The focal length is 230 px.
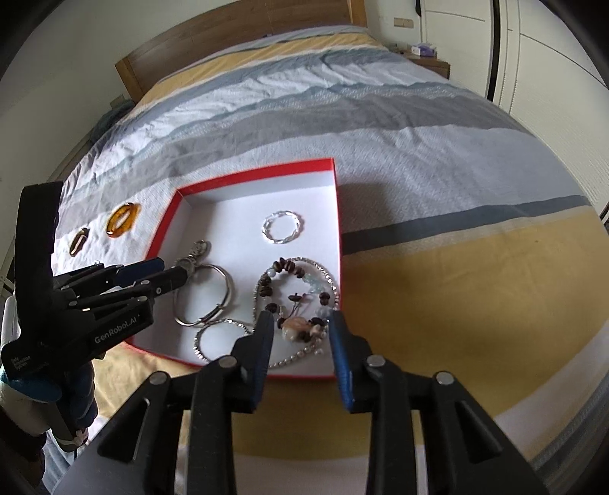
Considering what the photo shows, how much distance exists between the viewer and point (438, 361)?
14.2 cm

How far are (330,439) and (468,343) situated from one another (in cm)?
12.9

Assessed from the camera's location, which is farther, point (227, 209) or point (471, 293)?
point (227, 209)

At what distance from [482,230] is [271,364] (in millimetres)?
238

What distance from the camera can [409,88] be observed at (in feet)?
1.328

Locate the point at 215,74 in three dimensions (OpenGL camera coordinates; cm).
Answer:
(-44.8, 94.9, -88.5)

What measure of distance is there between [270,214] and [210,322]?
12.8cm

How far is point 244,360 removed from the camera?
7.8 centimetres

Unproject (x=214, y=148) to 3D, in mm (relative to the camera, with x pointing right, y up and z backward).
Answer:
(-154, 192, -365)

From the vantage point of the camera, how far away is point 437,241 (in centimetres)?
19.3

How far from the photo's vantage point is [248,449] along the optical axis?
0.130 m

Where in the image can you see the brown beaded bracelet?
(293,296)

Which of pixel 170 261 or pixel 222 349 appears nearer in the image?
pixel 222 349

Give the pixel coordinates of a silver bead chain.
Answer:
(327, 273)

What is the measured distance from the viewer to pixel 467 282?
0.549 ft

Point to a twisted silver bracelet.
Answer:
(282, 227)

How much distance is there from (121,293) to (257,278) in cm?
12.4

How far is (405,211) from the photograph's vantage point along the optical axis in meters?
0.217

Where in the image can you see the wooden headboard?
(213, 42)

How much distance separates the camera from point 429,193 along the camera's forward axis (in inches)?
8.77

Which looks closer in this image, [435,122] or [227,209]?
[227,209]
